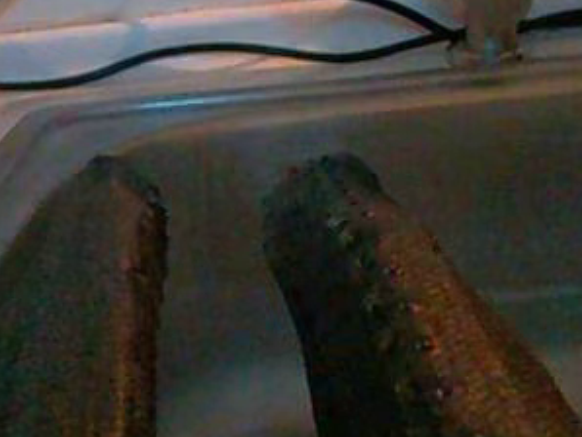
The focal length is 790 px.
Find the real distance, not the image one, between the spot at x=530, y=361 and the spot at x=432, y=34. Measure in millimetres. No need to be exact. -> approx 422mm
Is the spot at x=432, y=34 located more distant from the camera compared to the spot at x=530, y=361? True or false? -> True
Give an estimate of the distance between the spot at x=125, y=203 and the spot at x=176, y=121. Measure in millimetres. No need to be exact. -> Somewhere around 320mm.
